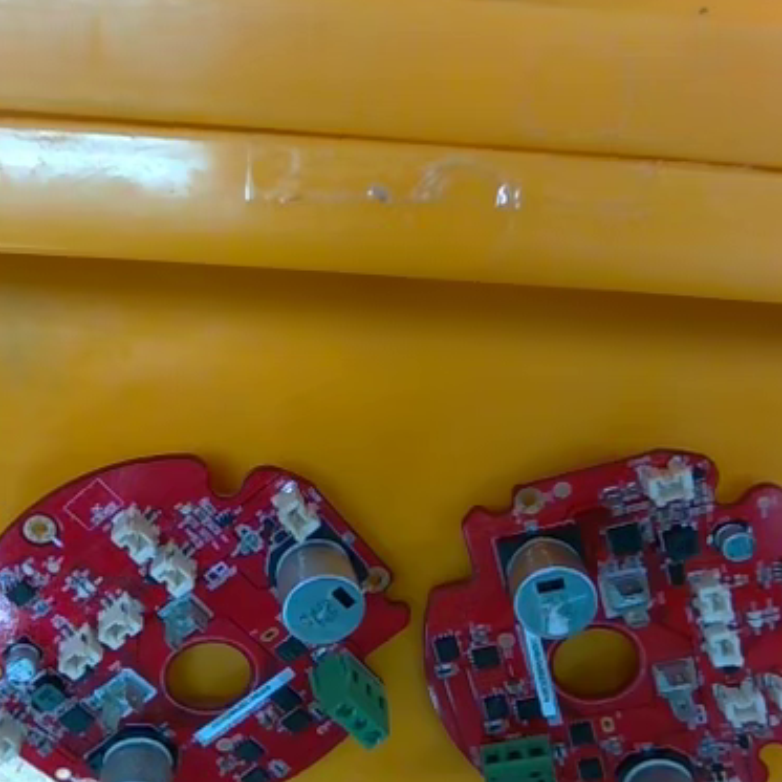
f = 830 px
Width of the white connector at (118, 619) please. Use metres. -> About 0.011 m.
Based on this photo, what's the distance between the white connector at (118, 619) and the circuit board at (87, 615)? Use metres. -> About 0.010 m.
